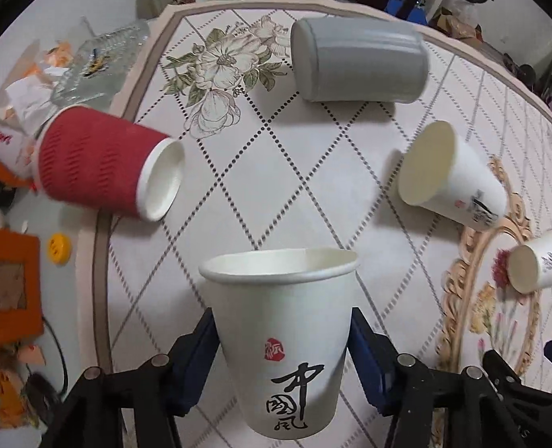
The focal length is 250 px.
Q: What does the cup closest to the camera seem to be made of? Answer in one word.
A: Paper
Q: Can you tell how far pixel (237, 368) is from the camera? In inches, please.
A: Maybe 3.4 inches.
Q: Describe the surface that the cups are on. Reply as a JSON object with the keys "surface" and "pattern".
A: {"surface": "table", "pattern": "crossing diagonal lines with flowers"}
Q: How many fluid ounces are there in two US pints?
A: There are 32 US fluid ounces in two US pints.
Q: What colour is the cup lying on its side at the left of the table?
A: The cup on the left is red.
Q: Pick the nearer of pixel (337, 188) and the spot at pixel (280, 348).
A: That would be the spot at pixel (280, 348).
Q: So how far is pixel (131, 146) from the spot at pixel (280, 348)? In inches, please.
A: About 5.7 inches apart.
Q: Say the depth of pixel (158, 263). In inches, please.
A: 7.3 inches from the camera.
